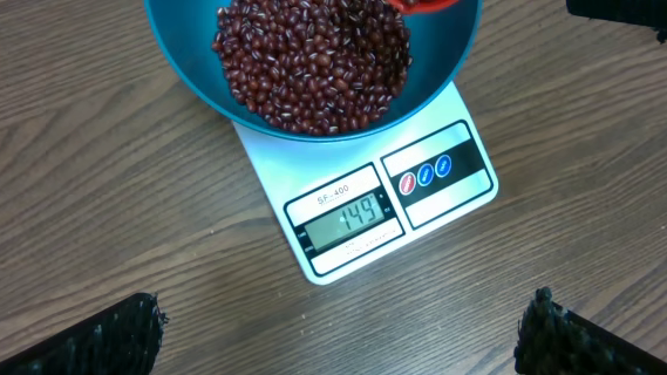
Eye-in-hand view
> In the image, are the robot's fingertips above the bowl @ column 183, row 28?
No.
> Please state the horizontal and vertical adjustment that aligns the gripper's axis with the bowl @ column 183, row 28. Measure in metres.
Left by 0.088 m, then up by 0.057 m.
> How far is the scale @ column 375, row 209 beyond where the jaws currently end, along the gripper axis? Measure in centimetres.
Approximately 15.6 cm.
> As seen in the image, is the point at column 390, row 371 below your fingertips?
Yes.
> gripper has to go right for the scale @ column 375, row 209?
Yes.
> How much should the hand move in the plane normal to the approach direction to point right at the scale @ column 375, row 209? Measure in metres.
Right by 0.020 m, then down by 0.060 m.
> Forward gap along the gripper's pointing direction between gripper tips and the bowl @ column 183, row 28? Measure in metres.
Approximately 0.149 m.
